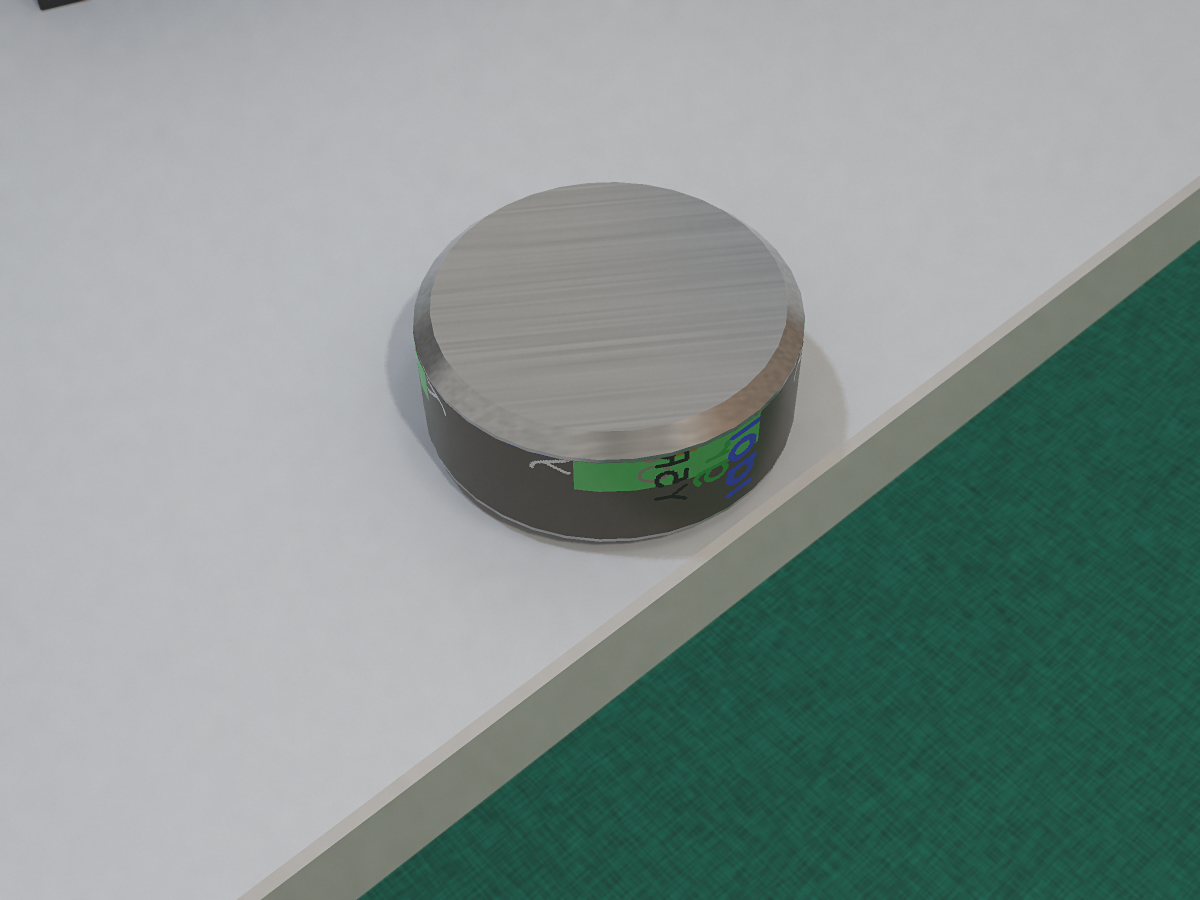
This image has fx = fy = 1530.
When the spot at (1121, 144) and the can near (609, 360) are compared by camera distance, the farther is the spot at (1121, 144).
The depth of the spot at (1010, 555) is 48 inches.
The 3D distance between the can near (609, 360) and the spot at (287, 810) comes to 4 inches.
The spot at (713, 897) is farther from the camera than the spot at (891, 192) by 25 inches.
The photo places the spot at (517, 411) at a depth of 12 inches.
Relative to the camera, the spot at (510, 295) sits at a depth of 13 inches.
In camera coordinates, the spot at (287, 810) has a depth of 11 inches.
